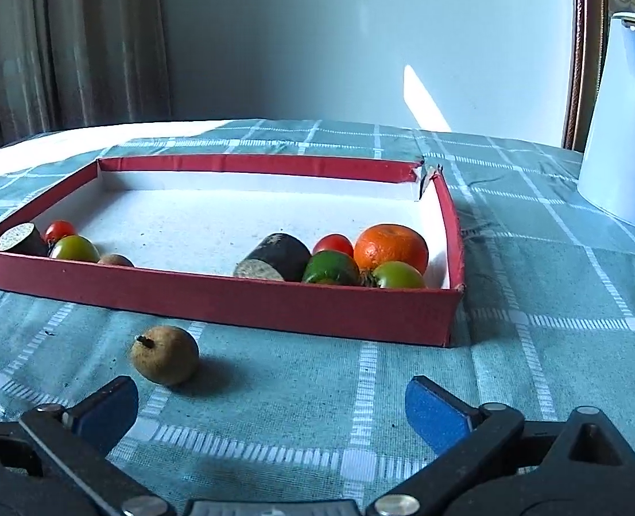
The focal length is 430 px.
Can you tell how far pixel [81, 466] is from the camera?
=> Roughly 6.0 centimeters from the viewpoint.
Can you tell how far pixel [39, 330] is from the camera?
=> Roughly 20.6 centimeters from the viewpoint.
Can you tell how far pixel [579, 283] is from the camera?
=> Roughly 26.2 centimeters from the viewpoint.
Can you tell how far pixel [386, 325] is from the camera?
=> Roughly 20.5 centimeters from the viewpoint.
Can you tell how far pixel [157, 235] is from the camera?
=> Roughly 30.2 centimeters from the viewpoint.
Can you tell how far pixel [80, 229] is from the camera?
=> Roughly 31.3 centimeters from the viewpoint.
